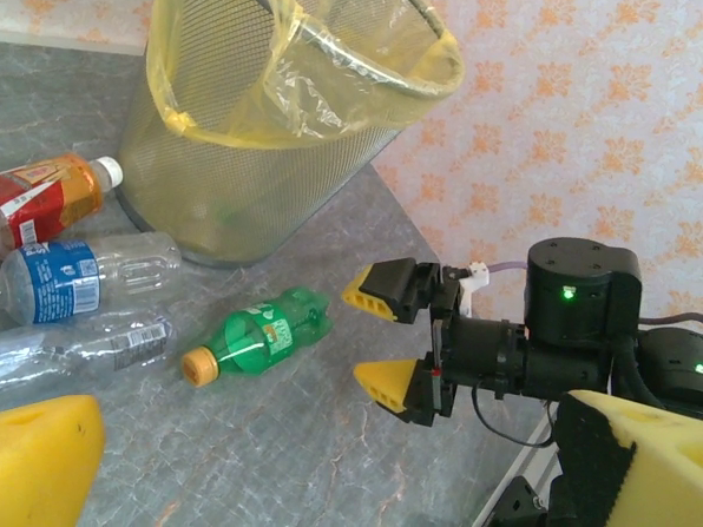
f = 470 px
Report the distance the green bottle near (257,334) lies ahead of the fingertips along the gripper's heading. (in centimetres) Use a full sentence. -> Counting only the direction the gripper points, the green bottle near (257,334) is ahead of the jaw tips by 26.1 cm.
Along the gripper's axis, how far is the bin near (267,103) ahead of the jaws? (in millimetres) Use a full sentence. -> The fingertips would draw even with the bin near (267,103) after a forward move of 227 mm.
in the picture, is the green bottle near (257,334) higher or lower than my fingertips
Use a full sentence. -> In the picture, the green bottle near (257,334) appears higher than the fingertips.
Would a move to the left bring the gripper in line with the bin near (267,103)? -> Yes.
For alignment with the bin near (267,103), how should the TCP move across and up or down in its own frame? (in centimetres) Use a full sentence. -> The alignment correction needed for the bin near (267,103) in gripper coordinates is 3.7 cm to the left and 2.6 cm up.
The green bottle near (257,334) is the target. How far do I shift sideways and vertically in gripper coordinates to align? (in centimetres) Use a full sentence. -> In gripper coordinates, pointing the fingers straight at the green bottle near (257,334) calls for a shift of 6.0 cm to the left and 17.5 cm down.
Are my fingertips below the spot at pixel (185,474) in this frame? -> No.
